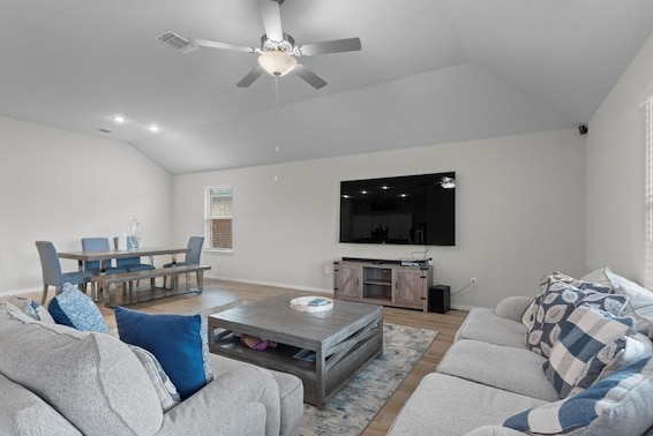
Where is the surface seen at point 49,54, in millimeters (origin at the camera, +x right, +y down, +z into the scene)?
(-2902, -1700, 3359)

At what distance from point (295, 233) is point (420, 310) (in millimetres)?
2612

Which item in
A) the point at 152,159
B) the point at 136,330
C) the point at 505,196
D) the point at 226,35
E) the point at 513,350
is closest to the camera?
the point at 136,330

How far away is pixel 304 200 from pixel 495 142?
3.11m

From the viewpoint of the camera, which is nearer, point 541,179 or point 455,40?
point 455,40

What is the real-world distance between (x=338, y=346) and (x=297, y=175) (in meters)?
4.18

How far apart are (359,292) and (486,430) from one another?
405 cm

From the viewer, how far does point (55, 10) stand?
107 inches

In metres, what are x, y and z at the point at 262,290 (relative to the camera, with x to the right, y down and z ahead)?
(-1.16, 1.30, 5.78)

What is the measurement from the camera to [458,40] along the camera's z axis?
316 cm

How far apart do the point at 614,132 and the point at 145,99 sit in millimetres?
5264

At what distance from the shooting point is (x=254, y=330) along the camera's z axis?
225 centimetres

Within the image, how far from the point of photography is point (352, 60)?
349 centimetres

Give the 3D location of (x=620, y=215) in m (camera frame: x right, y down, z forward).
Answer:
(2.38, -0.02, 2.78)

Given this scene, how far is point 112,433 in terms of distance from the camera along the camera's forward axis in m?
0.81

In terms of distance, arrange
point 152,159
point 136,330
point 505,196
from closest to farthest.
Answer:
point 136,330
point 505,196
point 152,159

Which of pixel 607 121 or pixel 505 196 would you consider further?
pixel 505 196

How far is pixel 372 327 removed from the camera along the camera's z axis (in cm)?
281

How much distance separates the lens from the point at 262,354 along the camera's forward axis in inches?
92.1

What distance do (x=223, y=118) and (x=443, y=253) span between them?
3.99m

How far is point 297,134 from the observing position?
5307 millimetres

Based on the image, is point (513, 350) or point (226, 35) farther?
point (226, 35)

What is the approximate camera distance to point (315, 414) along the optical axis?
6.50 ft
